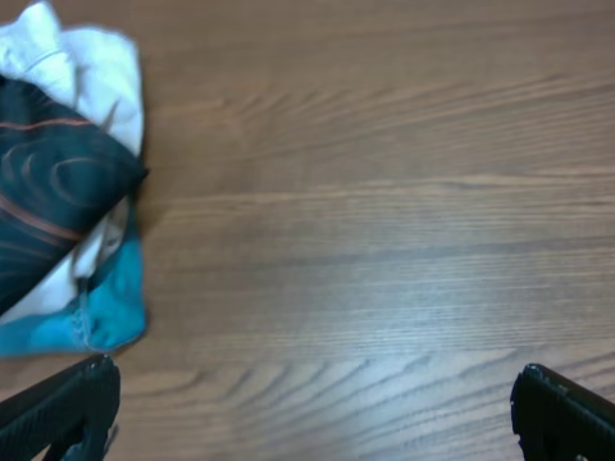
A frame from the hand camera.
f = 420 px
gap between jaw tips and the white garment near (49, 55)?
38.4 cm
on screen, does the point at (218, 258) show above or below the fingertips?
above
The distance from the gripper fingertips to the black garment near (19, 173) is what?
26.8 cm
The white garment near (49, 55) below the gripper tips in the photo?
no
